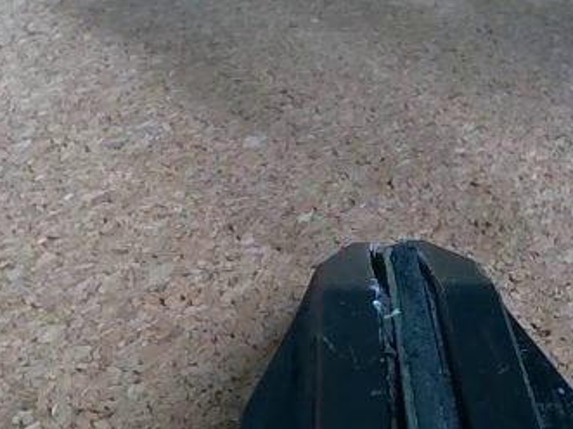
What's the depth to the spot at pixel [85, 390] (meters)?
About 0.100 meters from the camera.

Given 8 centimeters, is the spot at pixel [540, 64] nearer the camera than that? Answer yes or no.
no

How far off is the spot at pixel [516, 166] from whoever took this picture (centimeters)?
Looks like 13.9 centimeters.

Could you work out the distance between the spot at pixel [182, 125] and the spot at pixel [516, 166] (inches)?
Around 2.8 inches, point to point.

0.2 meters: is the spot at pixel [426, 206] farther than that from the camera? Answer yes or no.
no

